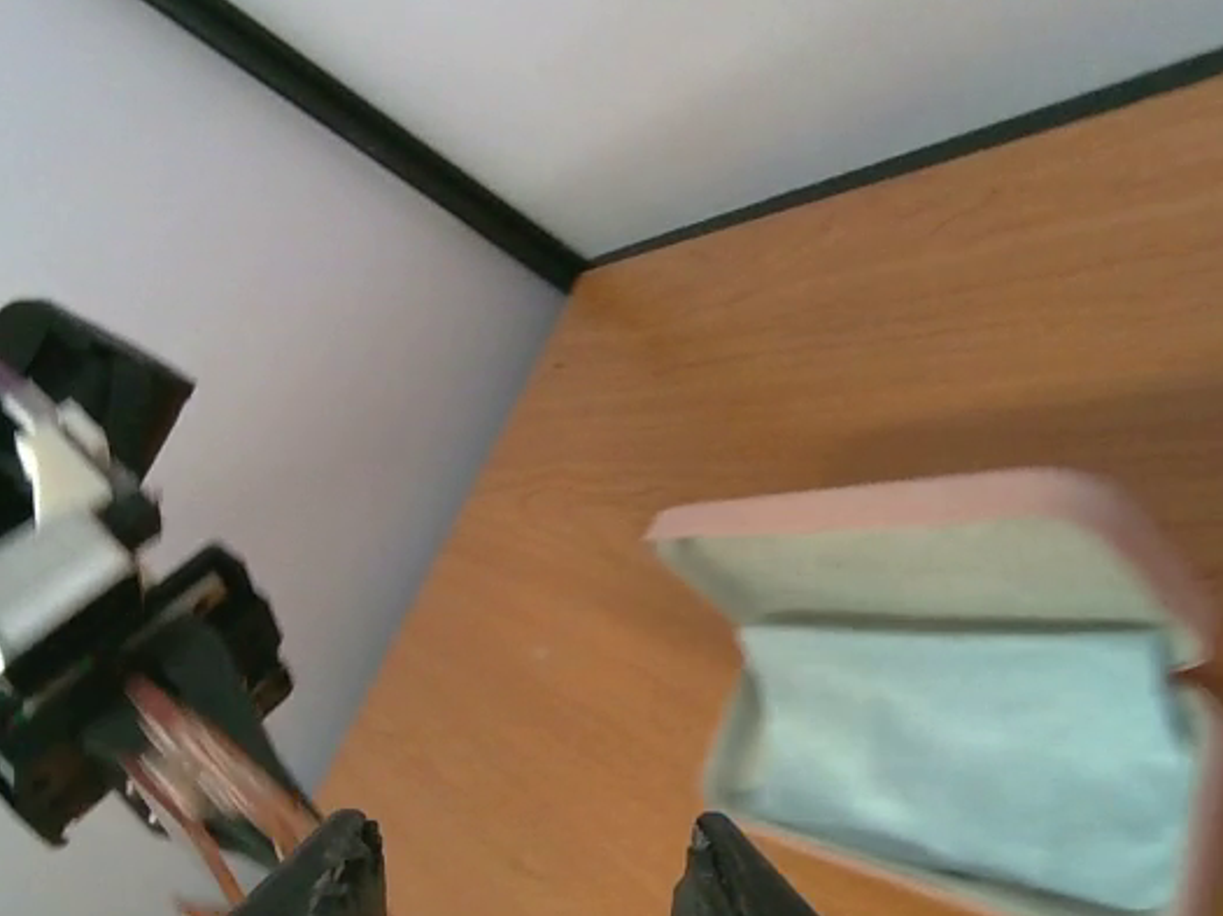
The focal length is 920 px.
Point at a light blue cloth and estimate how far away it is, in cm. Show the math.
Position in the image: (1021, 758)
Opposite edges: (962, 872), (970, 632)
Size in the image = √((970 − 962)² + (872 − 632)²) = 240 px
Real size ≈ 6.8 cm
Depth = focal length × real size ÷ size in the image = 920 × 6.8 ÷ 240 = 26.1 cm
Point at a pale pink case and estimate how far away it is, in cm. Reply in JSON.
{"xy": [1033, 544], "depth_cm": 21.1}
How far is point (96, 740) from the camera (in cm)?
26.5
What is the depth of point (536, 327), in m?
0.82
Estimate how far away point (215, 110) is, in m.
0.70
